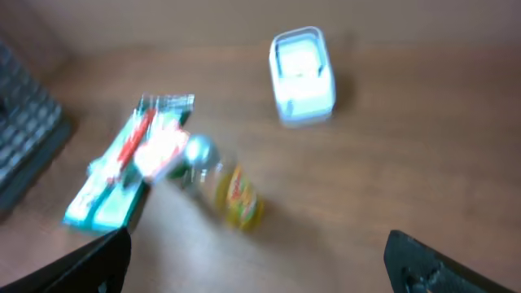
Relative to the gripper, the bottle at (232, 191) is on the left.
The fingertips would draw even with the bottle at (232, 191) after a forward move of 0.169 metres.
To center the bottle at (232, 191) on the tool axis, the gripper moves 0.029 metres left and 0.094 metres down.
